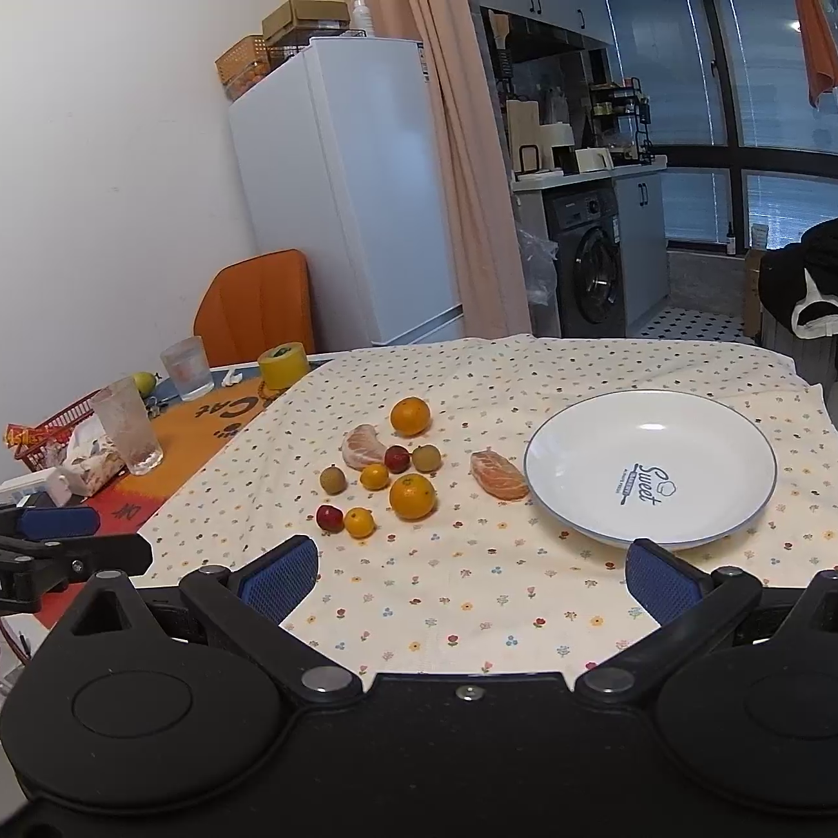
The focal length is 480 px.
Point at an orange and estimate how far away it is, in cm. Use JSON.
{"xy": [414, 496], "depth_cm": 39.6}
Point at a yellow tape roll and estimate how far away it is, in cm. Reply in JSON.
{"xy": [282, 365], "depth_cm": 71.7}
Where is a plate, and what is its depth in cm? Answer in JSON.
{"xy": [675, 469], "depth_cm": 39.2}
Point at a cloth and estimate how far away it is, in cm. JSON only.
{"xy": [486, 586], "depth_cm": 32.5}
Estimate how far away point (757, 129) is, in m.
1.942
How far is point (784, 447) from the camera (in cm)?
38.8
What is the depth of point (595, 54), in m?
2.263
